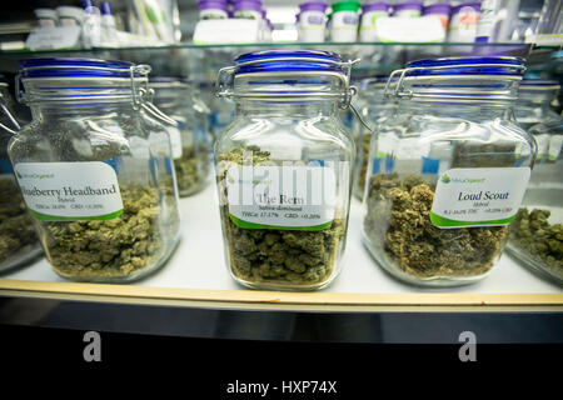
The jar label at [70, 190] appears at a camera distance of 25.1 cm.
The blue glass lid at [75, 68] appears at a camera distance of 23.7 cm.
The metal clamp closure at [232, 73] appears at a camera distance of 27.4 cm.
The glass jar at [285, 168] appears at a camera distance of 22.8 cm.
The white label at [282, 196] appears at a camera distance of 23.3 cm.
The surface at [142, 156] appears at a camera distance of 28.9 cm.
